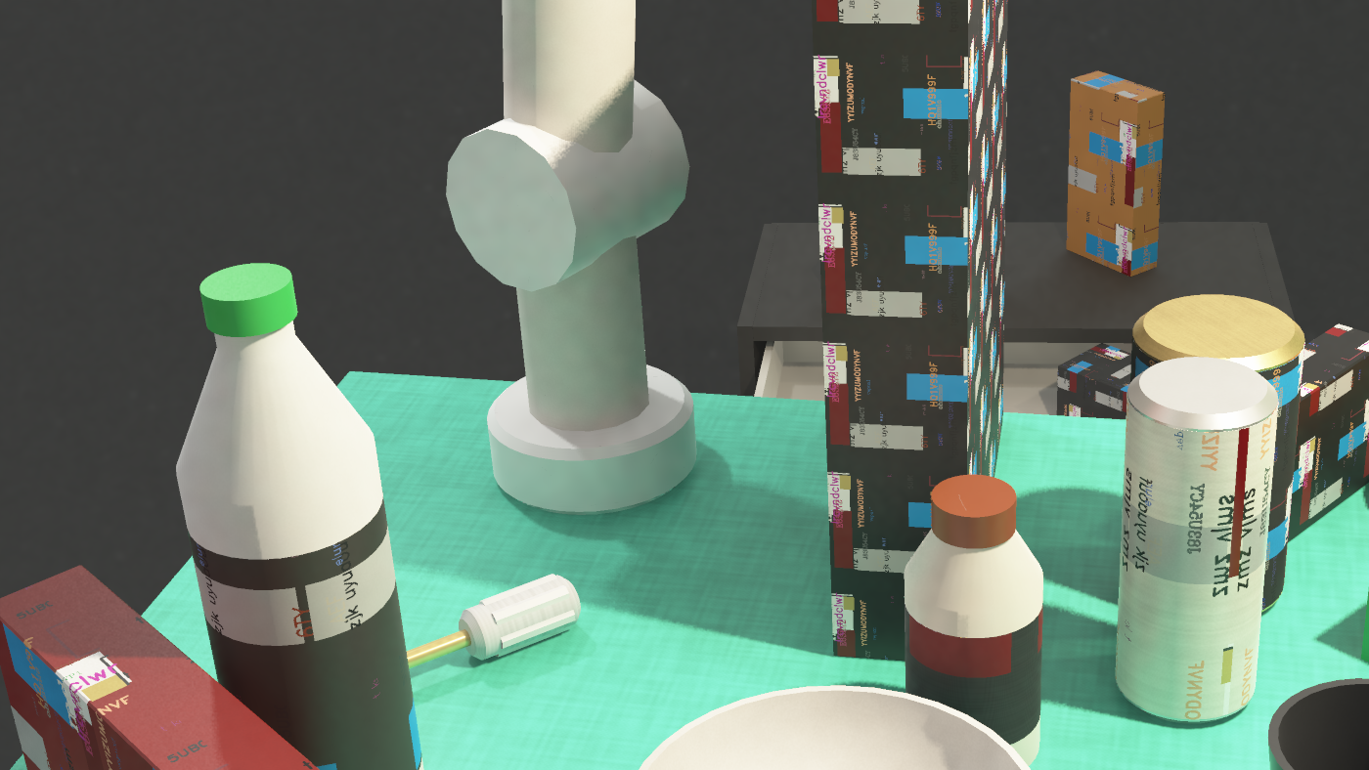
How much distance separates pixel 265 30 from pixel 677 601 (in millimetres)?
4115

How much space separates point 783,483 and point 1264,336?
25.2 cm

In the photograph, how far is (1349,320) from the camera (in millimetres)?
3087

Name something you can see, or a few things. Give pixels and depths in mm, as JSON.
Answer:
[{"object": "can", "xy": [1194, 536], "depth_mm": 737}]

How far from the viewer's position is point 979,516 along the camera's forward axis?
71.5 centimetres

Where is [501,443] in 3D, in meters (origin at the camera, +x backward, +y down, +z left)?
(-0.948, 0.027, 0.085)

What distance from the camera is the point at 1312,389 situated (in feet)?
2.829

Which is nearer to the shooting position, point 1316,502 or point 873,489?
point 873,489

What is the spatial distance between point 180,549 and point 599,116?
1959 millimetres

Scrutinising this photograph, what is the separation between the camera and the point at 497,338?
3214mm

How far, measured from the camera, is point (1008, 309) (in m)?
2.067

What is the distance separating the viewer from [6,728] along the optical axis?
7.764 feet

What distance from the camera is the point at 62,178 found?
3975 millimetres

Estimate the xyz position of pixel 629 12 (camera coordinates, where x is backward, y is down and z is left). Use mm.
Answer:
(-865, -158, 23)

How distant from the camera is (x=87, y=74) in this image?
4552 millimetres

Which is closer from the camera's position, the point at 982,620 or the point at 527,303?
the point at 982,620

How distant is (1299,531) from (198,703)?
1.575ft

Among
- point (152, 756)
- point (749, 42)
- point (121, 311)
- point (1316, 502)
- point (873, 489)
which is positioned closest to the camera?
point (152, 756)
